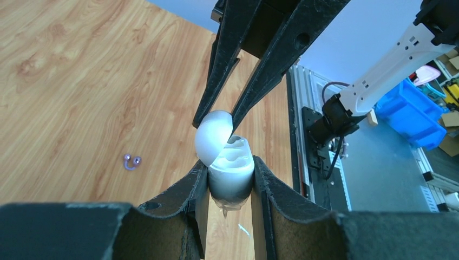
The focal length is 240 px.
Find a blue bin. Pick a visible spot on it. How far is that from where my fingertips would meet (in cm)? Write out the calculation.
Where the fingertips would meet: pixel (231, 159), depth ≈ 14.9 cm
Blue bin: pixel (407, 109), depth ≈ 80.0 cm
Ahead = object depth - fingertip depth = 80.0 - 14.9 = 65.1 cm
Right of the fingertips ≈ 60.1 cm
Down from the fingertips ≈ -9.5 cm
Straight-line distance = √(ahead² + right² + down²) = √(65.1² + 60.1² + (-9.5)²) = 89.1 cm
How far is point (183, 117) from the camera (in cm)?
49.2
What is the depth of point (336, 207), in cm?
53.7
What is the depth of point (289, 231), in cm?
5.1
